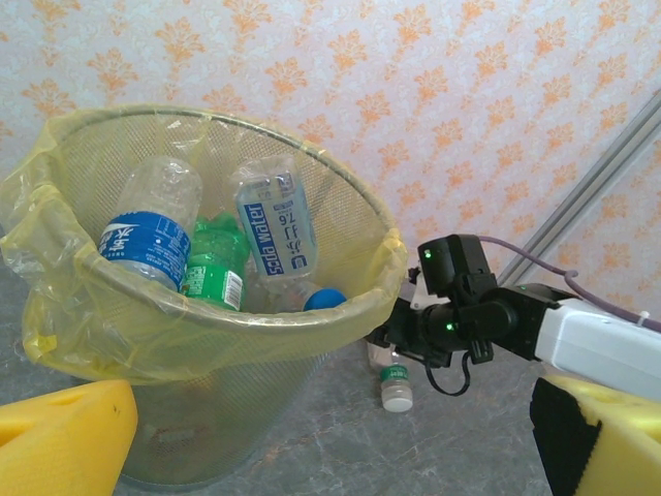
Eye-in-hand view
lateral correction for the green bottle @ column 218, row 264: Left 3.6 inches.
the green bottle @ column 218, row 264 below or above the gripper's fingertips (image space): Above.
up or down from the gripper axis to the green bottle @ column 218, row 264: Down.
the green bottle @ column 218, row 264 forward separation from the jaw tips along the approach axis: 8.8 inches.
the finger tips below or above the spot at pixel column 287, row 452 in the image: Above.
